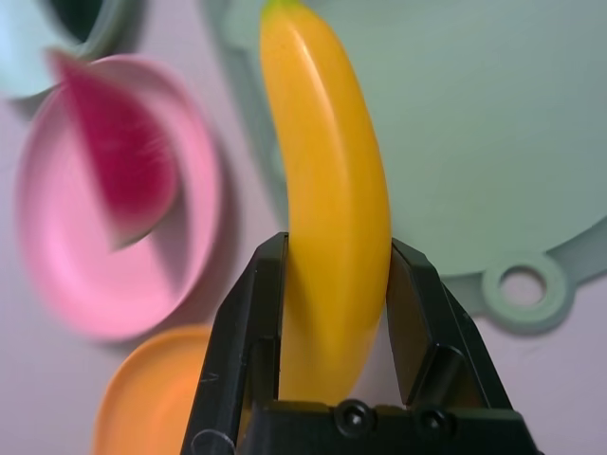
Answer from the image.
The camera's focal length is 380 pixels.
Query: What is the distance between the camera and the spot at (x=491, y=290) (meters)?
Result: About 0.18 m
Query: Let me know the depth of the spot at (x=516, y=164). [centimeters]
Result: About 18 cm
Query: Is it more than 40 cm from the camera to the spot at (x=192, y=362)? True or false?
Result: False
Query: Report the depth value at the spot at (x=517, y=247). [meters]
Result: About 0.17 m
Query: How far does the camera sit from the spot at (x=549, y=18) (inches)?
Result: About 7 in
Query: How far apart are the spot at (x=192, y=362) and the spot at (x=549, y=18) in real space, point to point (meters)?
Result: About 0.28 m
